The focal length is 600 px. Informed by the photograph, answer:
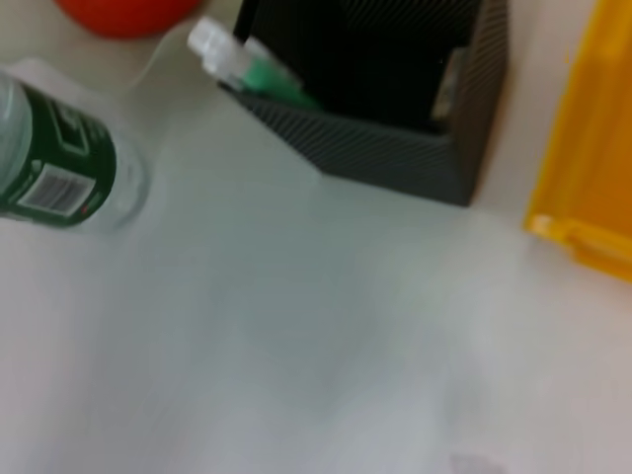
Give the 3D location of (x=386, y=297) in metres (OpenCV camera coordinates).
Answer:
(0.028, 0.026, 0.261)

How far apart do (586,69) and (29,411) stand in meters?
0.296

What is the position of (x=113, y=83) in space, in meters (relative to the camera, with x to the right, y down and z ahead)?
(-0.112, -0.083, 0.322)

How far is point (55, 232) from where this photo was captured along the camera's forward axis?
0.319m

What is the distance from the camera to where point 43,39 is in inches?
13.04

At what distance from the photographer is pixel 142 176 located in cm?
30.4

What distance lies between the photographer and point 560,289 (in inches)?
9.51

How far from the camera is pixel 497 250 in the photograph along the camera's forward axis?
251 mm

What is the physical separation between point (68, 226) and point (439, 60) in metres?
0.186

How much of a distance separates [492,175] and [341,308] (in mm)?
87

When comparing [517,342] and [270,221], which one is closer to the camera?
[517,342]

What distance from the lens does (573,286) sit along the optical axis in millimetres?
240

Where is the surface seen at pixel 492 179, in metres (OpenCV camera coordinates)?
(0.072, -0.025, 0.256)

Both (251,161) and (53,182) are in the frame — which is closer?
(53,182)

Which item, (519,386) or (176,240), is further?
(176,240)

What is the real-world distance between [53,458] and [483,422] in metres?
0.208

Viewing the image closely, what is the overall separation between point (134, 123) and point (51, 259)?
3.28 inches

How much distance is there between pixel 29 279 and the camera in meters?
0.319

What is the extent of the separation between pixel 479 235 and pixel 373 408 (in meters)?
0.086

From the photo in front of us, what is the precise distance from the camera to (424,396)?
25.0cm

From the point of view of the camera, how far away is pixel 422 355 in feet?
0.830
